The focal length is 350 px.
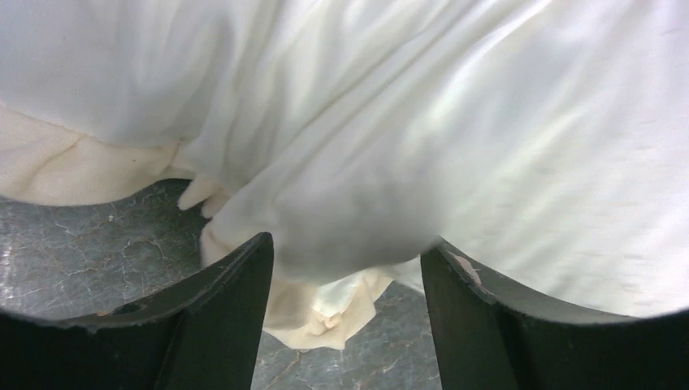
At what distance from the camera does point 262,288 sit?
129 millimetres

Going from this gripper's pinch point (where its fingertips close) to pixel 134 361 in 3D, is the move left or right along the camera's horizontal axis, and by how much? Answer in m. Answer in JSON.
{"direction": "left", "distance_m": 0.031}

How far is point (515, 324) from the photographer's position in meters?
0.064

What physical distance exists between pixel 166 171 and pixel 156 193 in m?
0.023

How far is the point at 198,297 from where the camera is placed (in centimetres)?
8.1

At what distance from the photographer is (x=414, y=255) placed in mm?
165

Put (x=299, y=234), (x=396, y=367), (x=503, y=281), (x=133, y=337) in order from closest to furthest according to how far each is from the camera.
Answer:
(x=133, y=337), (x=503, y=281), (x=299, y=234), (x=396, y=367)

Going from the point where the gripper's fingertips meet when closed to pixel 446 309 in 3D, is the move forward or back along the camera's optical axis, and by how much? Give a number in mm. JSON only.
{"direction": "back", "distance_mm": 41}

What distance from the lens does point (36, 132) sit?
0.193 m

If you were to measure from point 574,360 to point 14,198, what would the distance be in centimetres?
28.1

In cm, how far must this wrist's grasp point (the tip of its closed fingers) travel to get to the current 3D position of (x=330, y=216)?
1.4

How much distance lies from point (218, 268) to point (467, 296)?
69 mm

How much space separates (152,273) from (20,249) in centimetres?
7.3

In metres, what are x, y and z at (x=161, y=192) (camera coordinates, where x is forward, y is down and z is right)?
(0.256, -0.002, -0.138)

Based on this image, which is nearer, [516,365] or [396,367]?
[516,365]

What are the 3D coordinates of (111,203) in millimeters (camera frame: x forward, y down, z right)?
(236, 5, -162)

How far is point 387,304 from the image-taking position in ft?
1.251

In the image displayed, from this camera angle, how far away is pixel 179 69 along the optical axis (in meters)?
0.171

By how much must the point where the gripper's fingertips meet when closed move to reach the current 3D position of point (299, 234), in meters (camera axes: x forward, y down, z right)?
(0.010, -0.001, -0.021)

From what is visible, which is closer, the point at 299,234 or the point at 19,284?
the point at 299,234

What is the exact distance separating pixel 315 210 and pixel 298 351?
0.689 feet

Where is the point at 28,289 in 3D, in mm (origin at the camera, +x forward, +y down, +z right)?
(210, 56, -194)

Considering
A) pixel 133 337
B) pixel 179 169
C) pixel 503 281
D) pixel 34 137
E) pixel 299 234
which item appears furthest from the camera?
pixel 179 169

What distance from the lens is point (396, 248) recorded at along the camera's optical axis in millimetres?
163

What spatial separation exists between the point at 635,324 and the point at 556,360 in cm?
1.6

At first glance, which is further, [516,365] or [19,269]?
[19,269]

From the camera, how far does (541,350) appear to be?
55 millimetres
